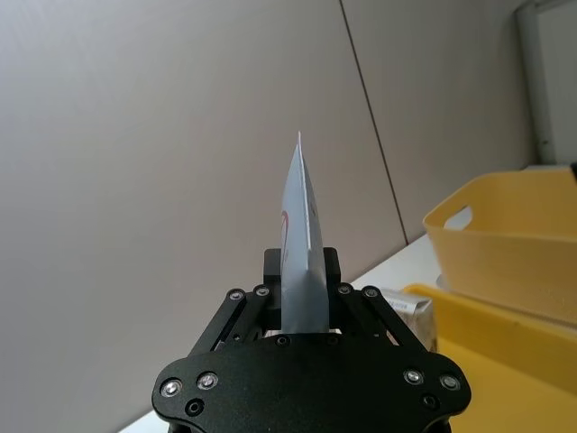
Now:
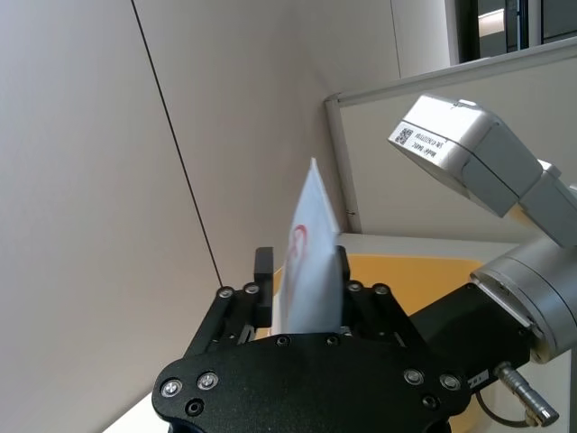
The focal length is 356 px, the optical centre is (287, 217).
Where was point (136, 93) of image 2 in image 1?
[327, 22]
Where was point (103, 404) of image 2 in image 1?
hidden
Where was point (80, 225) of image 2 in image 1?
[286, 144]
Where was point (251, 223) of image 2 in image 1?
[427, 149]
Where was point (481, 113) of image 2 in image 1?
out of view
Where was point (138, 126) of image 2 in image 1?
[328, 54]
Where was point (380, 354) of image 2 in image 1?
on the gripper
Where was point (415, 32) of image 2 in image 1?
out of view
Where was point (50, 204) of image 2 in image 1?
[266, 124]
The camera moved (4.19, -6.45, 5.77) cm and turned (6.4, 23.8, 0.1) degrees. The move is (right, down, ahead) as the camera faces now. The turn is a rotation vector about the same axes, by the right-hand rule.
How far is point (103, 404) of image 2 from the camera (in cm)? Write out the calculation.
Same point in image 1: hidden, so can't triangulate
Depth by eye ≈ 49.5 cm
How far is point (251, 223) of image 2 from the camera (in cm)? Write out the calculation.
Same point in image 1: (427, 149)
Lens distortion: small
With the camera's turn undone = (427, 149) rotated by (-6.4, -23.8, -0.1) degrees = (271, 193)
Parallax in y = 193 − 223 = -30 px
Pixels from centre = 193 − 217 = -24 px
Depth = (focal length × move down − pixels from centre × move ahead) / parallax = (356 × (-6.45) − (-24) × 5.77) / (-30) = (-2296.2 − (-138.48)) / (-30) = -2157.72 / (-30) = 71.9 cm
